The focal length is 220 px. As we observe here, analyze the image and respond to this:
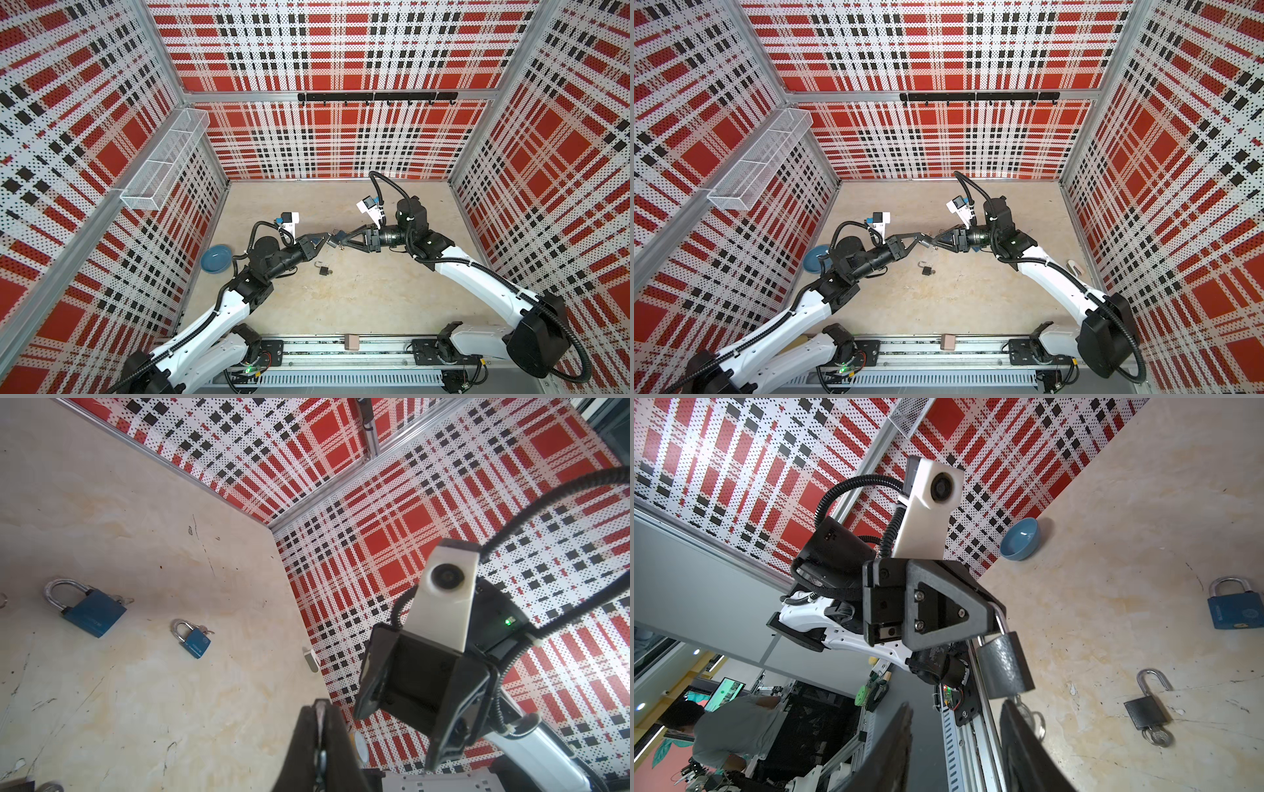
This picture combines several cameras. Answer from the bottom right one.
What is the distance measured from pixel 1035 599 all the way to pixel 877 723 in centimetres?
63.9

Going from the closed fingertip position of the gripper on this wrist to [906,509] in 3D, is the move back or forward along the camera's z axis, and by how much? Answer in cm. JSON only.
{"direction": "forward", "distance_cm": 9.7}

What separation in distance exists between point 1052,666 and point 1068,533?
0.290 m

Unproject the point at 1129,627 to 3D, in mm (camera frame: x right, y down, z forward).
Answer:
(259, 52, 325)

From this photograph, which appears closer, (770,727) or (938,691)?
(938,691)

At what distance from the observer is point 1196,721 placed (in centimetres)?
23.5

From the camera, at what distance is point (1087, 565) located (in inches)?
16.90

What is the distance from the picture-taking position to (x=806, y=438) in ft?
1.696

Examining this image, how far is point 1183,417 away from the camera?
427 mm

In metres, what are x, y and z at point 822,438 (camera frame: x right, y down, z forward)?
(-0.310, -0.337, 0.521)

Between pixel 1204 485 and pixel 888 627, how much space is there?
506 mm

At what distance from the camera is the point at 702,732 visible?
176.2cm

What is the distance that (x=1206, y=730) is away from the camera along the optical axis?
0.227 metres

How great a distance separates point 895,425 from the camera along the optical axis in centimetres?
48.7

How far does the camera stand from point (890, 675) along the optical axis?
2.742 feet

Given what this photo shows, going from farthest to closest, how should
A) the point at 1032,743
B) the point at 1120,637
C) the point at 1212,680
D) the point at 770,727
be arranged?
the point at 770,727 → the point at 1120,637 → the point at 1212,680 → the point at 1032,743

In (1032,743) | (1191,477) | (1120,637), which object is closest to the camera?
(1032,743)

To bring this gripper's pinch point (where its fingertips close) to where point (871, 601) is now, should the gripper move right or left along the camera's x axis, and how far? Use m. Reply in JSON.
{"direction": "left", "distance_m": 0.060}

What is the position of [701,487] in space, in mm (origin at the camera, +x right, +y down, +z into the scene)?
(-613, -235, 536)

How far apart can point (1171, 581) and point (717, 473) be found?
93.3cm

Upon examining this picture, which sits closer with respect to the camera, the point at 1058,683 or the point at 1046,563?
the point at 1058,683

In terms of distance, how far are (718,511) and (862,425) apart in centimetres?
43.3

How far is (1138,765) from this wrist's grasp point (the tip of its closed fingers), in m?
0.298

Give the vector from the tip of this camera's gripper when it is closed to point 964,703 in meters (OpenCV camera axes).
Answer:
(0.026, 0.180, 0.385)

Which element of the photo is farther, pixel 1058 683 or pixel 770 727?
pixel 770 727

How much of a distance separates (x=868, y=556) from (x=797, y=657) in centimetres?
85.8

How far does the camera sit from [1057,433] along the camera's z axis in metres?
0.590
